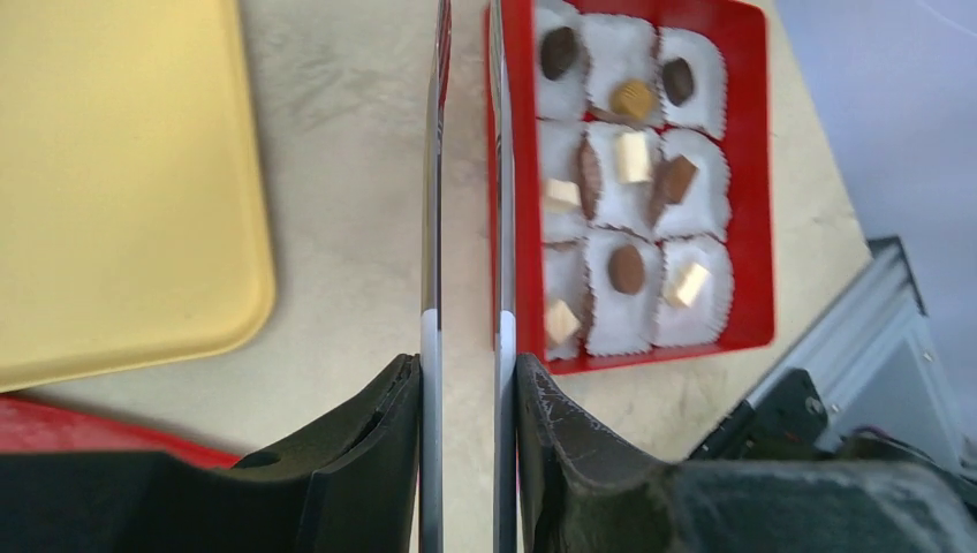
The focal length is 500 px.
Query: Suppose the image is cut in two down the middle and only the left piece is saved. Is the part of the red box at (x=731, y=22) in the saved piece?
Result: no
Query: Scanning the photo from its left edge to its right, does the centre come before or after the red box at (x=731, y=22)?
Result: before
